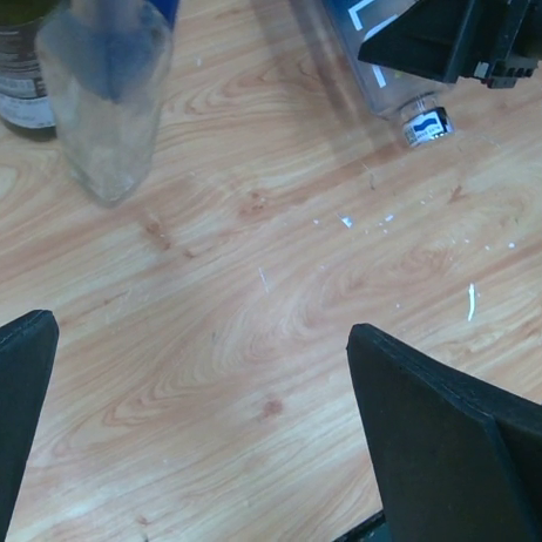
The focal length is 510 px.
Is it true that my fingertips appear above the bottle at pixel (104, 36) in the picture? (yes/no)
no
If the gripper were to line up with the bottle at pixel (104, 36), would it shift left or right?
left
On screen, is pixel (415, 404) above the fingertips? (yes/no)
no
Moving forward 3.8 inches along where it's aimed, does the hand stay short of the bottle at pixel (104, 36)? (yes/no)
yes
